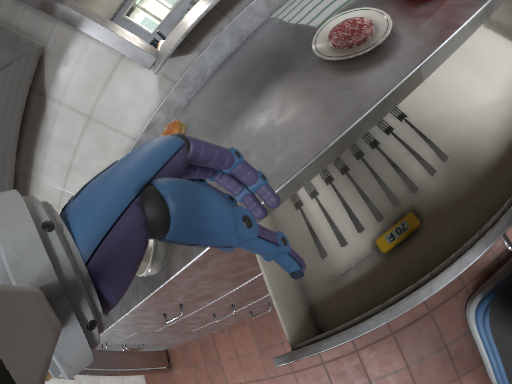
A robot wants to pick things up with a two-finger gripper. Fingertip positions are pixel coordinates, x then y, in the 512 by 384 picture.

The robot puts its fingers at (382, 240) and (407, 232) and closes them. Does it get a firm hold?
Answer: No

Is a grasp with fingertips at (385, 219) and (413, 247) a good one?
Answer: Yes

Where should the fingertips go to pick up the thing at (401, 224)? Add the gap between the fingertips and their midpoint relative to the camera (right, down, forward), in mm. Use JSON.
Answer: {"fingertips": [[378, 226], [399, 257]], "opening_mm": 73, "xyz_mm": [244, 91, 366]}

